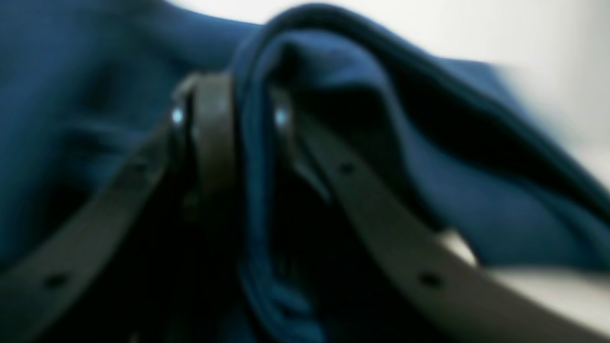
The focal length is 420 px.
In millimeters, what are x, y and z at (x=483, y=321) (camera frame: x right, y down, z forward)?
(21, 18, 55)

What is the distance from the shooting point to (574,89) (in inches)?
12.32

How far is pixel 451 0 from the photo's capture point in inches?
10.96

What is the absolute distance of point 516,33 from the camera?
11.72 inches

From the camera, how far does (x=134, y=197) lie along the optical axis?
2.84 inches

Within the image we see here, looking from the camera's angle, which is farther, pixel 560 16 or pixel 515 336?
pixel 560 16

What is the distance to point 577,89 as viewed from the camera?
0.314 metres

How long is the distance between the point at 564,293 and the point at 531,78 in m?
0.136

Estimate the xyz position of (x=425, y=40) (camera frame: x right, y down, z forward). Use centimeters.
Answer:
(7.4, -8.2, 26.7)

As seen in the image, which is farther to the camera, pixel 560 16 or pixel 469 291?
pixel 560 16

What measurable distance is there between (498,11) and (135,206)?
29.7 cm

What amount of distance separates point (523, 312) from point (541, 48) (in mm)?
300

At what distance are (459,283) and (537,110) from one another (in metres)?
0.276

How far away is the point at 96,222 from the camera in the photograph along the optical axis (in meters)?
0.066

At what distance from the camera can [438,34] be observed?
0.272 meters

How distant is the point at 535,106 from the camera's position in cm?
29.7

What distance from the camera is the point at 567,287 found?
28.4 centimetres

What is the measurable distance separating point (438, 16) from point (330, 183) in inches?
9.11

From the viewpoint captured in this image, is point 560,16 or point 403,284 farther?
point 560,16

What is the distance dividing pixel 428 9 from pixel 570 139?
0.132 meters

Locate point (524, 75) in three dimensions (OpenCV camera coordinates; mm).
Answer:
(144, -65, 296)
